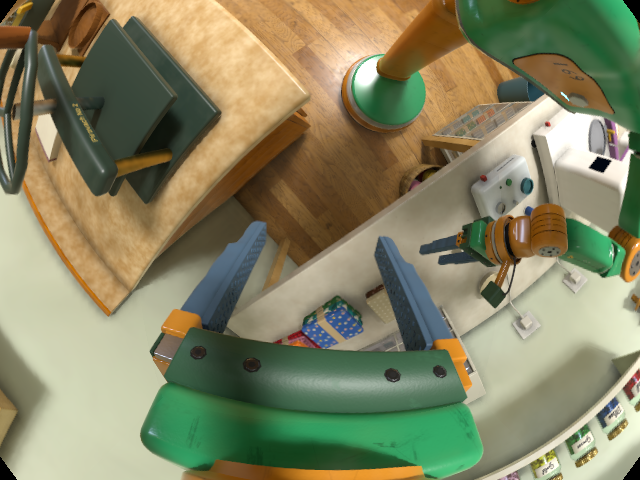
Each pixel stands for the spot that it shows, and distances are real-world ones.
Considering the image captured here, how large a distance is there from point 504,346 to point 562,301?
0.918 feet

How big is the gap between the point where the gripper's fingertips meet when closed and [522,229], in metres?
0.256

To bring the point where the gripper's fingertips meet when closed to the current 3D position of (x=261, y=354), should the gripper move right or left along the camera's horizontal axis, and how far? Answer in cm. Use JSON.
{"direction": "left", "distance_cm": 1.7}

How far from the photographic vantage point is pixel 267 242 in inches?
52.25

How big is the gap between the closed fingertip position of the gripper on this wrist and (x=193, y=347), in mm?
125

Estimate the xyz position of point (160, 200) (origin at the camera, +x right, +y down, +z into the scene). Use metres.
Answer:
(-0.295, -0.073, 0.356)

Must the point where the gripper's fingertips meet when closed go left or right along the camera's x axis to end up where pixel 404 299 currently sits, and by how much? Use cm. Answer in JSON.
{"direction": "right", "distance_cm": 4.0}

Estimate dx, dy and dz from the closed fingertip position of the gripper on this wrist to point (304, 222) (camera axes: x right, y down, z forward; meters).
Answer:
(-0.092, -0.101, 1.184)

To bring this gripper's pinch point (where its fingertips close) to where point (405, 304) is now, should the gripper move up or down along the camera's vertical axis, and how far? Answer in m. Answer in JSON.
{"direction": "down", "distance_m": 0.031}

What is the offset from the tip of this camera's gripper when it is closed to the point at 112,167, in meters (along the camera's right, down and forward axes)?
(-0.224, -0.077, 0.003)

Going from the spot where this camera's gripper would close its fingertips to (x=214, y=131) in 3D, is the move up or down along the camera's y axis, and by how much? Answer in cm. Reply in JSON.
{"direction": "up", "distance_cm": 16.7}

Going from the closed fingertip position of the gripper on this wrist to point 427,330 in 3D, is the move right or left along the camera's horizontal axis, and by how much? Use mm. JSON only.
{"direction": "right", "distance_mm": 42}

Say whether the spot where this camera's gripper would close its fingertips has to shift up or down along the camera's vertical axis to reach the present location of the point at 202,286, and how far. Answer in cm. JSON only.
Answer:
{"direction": "down", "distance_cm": 2.1}

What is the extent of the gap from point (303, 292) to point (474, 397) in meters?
0.623

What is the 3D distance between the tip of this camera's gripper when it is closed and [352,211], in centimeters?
117.4

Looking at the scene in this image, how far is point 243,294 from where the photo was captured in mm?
899

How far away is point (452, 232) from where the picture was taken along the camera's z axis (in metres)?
0.538

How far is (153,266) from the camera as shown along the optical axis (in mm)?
595

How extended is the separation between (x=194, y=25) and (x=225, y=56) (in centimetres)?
9.9

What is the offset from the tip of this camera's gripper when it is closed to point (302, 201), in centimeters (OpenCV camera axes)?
(-10.0, -21.6, 112.9)
